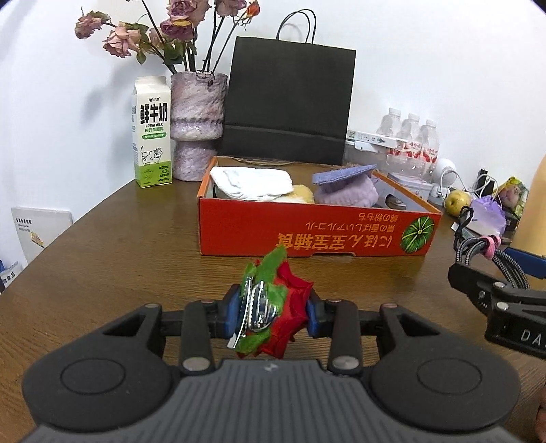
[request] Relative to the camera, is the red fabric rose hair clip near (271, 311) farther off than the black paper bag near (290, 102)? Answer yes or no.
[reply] No
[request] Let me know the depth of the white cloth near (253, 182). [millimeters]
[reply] About 341 millimeters from the camera.
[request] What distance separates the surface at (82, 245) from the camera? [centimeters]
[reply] It's about 27.4 centimeters away.
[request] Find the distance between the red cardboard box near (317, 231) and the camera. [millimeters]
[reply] 290 millimeters, roughly.
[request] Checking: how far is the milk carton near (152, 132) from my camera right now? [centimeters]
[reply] The milk carton near (152, 132) sits about 44.6 centimeters away.
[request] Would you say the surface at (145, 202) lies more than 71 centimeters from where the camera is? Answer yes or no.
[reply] No
